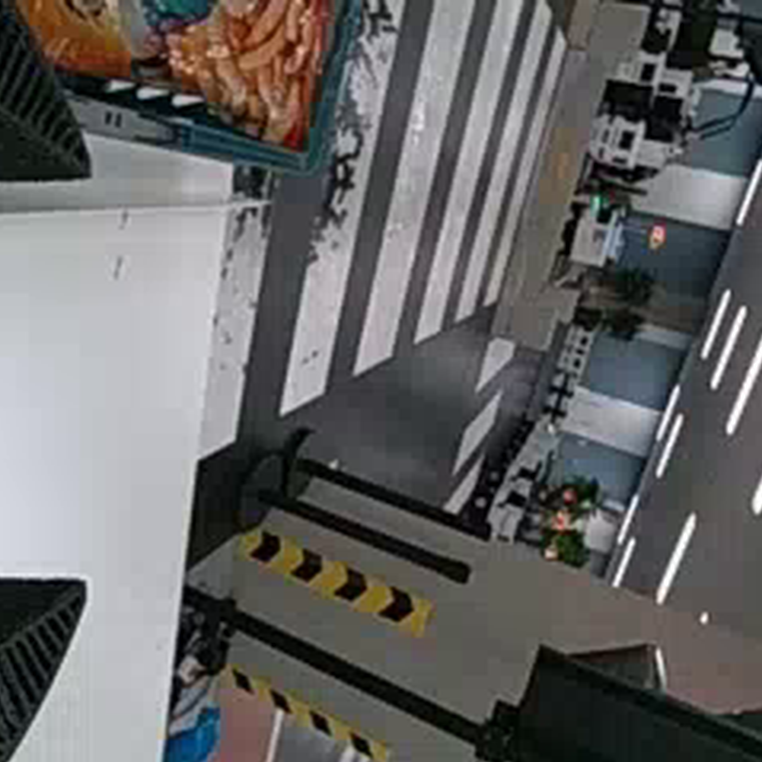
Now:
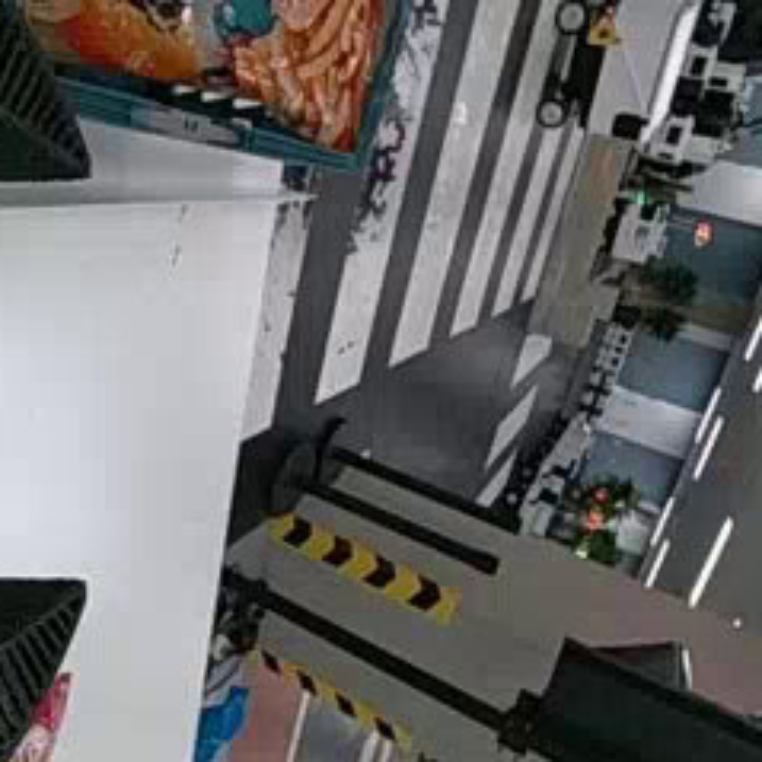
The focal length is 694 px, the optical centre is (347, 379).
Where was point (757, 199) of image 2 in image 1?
[707, 201]
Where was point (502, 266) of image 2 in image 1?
[463, 272]
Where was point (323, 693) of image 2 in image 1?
[297, 711]
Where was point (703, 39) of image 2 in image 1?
[651, 47]
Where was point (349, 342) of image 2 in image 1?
[312, 352]
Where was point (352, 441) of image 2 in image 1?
[319, 452]
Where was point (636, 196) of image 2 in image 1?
[592, 200]
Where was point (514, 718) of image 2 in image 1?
[492, 731]
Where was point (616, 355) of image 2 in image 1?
[578, 357]
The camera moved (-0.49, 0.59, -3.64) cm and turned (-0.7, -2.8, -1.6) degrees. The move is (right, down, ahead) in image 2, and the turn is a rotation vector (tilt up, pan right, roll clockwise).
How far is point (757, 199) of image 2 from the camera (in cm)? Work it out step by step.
In image 1: (707, 201)
Lens distortion: small
Corrected for the turn = (707, 201) rotated by (0.7, 2.8, 1.6) degrees = (758, 198)
Disparity in x = 758 − 757 = 1 px, too small to triangulate
Depth ≈ 1334.6 cm
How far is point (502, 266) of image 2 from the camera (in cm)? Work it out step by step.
In image 1: (463, 272)
Lens distortion: small
Corrected for the turn = (463, 272) rotated by (0.7, 2.8, 1.6) degrees = (502, 266)
Disparity in x = 502 − 502 = 0 px, too small to triangulate
Depth ≈ 484.9 cm
